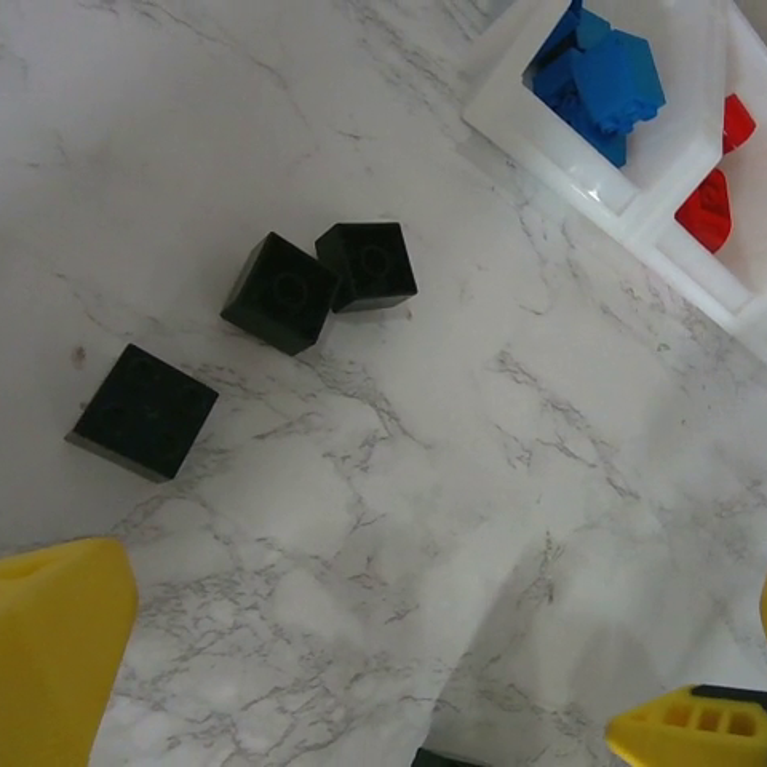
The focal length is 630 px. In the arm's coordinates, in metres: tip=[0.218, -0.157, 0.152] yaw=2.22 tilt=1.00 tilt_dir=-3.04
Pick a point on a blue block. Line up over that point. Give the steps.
Blue block: at (619, 83)
Spot straight below the gripper: (169, 564)
Offset right in the picture ≈ 0.178 m
Offset up in the picture ≈ 0.248 m
Picture right, in the arm's axes = (cos(yaw), sin(yaw)) = (cos(2.22), sin(2.22)) = (-0.605, 0.797)
Picture up, in the arm's axes = (-sin(yaw), cos(yaw)) = (-0.797, -0.605)
Move = offset right * picture right + offset up * picture up = 0.178 * (-0.605, 0.797) + 0.248 * (-0.797, -0.605) = (-0.305, -0.008) m
Goal = tip + move = (0.218, -0.157) + (-0.305, -0.008) = (-0.087, -0.165) m
Length of the move = sqrt((-0.305)^2 + (-0.008)^2) = 0.305 m
Already lined up (within 0.02 m)? 0.305 >= 0.02, so no
